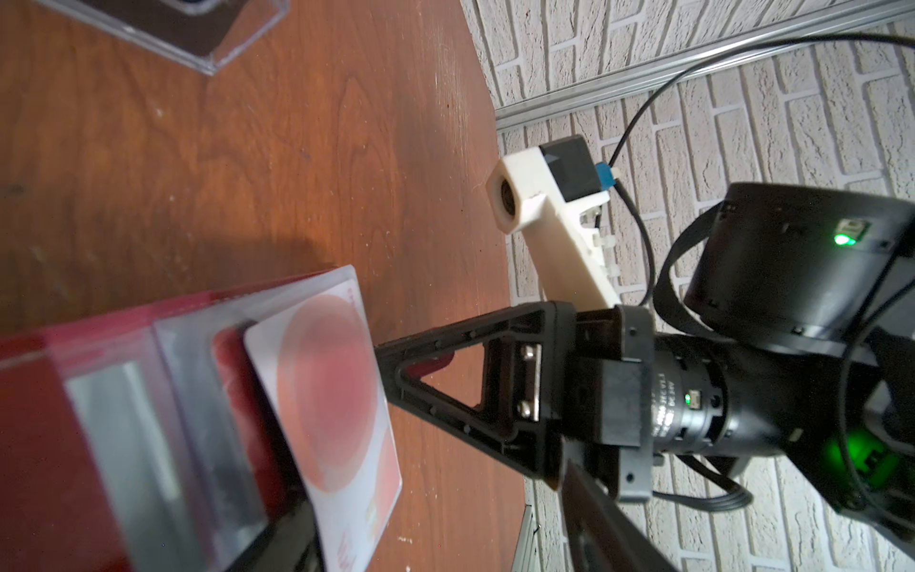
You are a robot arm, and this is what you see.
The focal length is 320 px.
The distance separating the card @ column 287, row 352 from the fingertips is 2 in.
